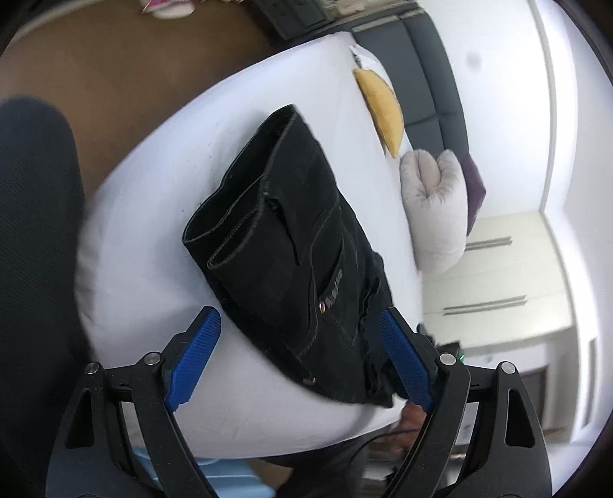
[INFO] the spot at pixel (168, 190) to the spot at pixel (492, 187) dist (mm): 2989
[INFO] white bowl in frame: no
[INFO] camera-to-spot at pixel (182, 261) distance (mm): 150
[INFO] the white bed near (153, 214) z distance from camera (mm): 134
